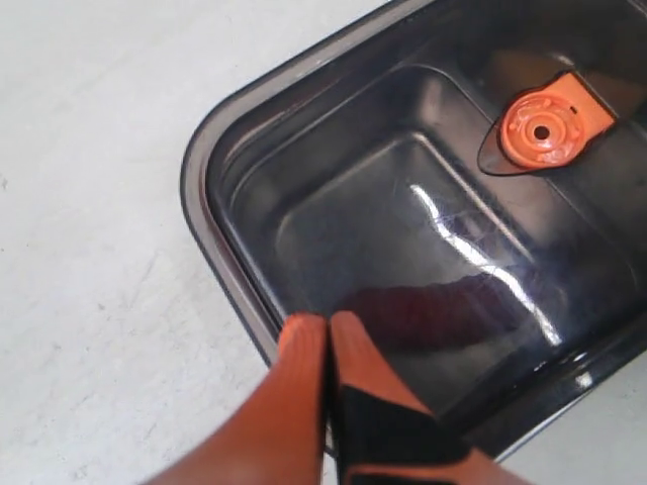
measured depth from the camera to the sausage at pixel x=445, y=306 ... 0.23m
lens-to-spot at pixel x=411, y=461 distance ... 0.06m
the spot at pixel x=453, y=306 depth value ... 0.23m
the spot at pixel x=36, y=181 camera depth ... 0.27m
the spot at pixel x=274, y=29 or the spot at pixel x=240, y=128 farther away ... the spot at pixel x=274, y=29
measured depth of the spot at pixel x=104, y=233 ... 0.26m
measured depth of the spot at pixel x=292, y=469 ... 0.06m
